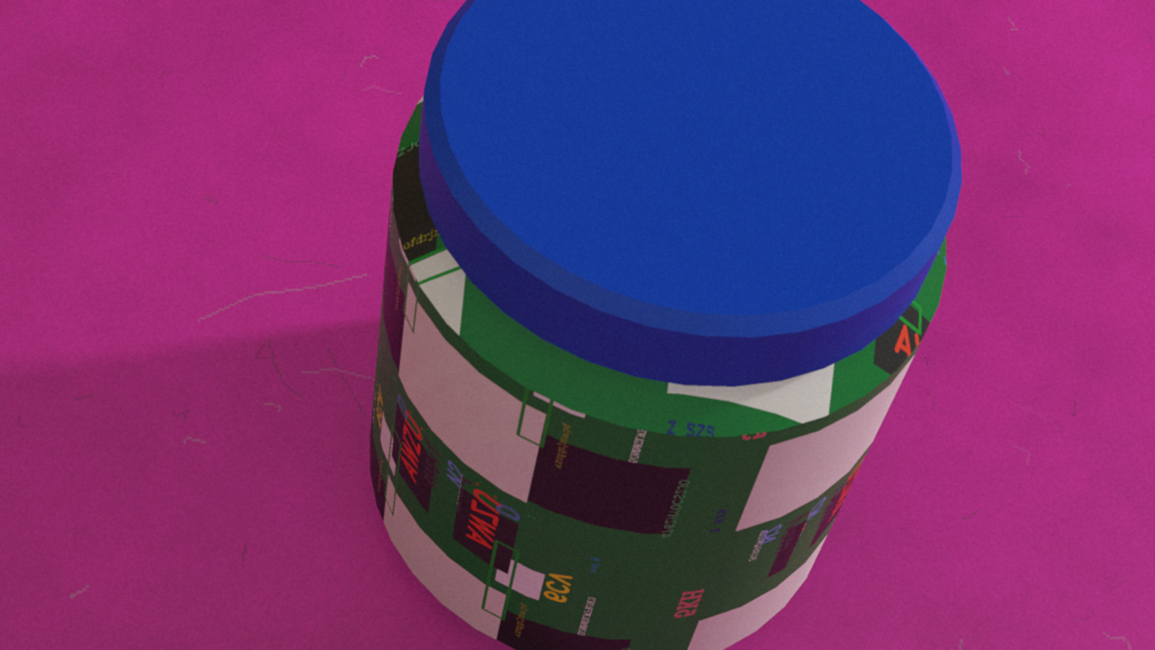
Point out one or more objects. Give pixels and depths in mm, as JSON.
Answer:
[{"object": "jar", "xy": [649, 307], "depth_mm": 230}]

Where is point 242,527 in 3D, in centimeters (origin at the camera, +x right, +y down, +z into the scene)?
(-5.7, 3.5, 31.1)

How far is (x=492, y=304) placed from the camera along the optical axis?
246 mm

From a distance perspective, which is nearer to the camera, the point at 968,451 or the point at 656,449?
the point at 656,449

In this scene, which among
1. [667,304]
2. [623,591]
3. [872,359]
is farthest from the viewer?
[623,591]

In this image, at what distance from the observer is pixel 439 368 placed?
10.13 inches

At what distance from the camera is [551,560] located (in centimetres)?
27.3

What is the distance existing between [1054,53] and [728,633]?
18.1 cm

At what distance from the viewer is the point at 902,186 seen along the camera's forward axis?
0.814 ft

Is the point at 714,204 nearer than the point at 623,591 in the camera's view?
Yes

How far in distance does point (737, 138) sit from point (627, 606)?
0.253 feet

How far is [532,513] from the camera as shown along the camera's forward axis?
266mm

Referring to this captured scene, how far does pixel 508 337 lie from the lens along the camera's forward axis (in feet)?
0.803

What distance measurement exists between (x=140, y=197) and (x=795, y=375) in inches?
6.31

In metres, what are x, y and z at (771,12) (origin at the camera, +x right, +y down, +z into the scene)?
(0.028, -0.045, 0.265)

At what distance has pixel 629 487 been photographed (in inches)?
9.99

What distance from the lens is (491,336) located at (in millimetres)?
246

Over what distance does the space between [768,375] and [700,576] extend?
4.8 centimetres
